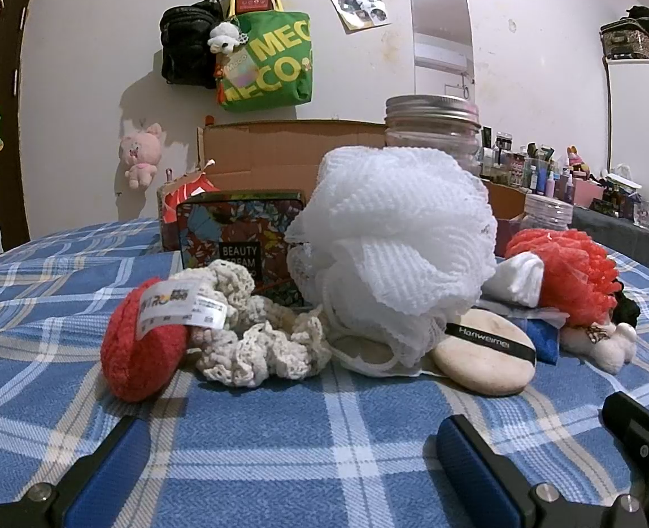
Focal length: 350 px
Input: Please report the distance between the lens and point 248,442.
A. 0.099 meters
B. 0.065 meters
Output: A
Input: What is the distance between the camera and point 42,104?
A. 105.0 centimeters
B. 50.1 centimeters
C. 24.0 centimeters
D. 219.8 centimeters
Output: A
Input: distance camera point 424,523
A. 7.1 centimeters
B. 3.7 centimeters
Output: A
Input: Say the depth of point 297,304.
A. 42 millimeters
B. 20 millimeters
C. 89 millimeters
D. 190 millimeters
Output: D
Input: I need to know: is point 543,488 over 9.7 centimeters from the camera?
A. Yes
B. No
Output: B
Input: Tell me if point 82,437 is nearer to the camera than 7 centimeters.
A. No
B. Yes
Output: A
